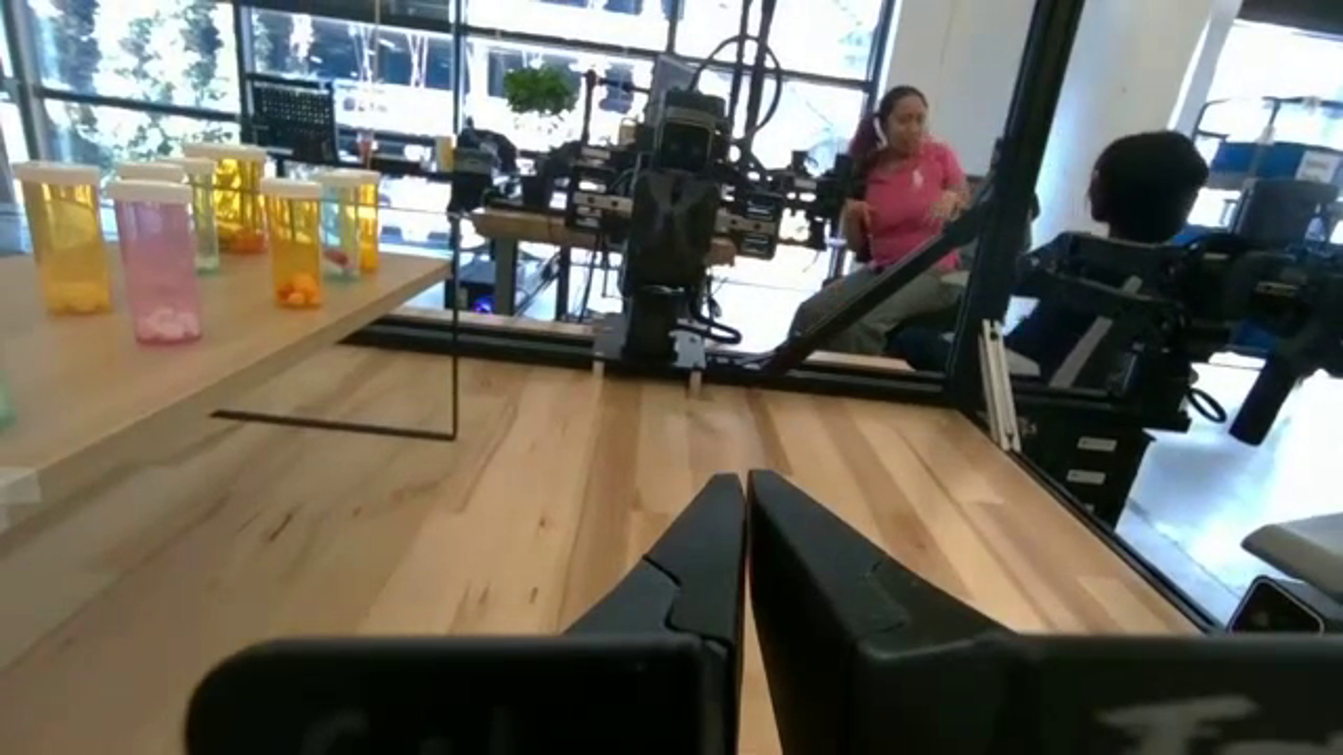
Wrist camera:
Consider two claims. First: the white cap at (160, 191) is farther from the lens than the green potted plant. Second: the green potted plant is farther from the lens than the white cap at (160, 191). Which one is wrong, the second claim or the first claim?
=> the first claim
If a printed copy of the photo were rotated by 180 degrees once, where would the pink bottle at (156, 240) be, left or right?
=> right
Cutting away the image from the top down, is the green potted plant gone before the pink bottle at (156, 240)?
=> yes
